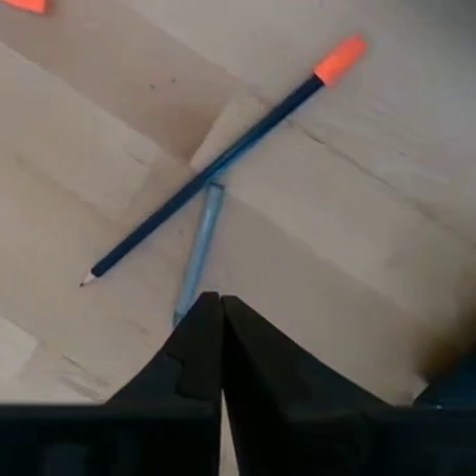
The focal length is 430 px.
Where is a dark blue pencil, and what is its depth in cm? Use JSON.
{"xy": [341, 57], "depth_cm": 19.3}
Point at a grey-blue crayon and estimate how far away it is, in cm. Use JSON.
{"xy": [216, 191], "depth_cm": 22.1}
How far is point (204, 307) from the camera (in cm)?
9.3
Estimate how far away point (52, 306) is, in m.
0.260
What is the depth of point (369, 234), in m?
0.216
